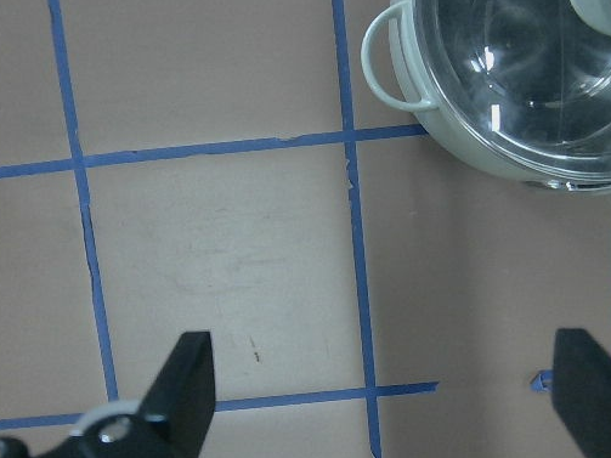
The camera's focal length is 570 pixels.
I need to move sideways to line up with the pot at 554,44, and the move is 13 centimetres to the right.
The distance from the camera to the pot at 554,44 is 41 centimetres.
Looking through the wrist camera, the vertical separation between the gripper's forward line and the pot at 554,44 is 10 centimetres up.
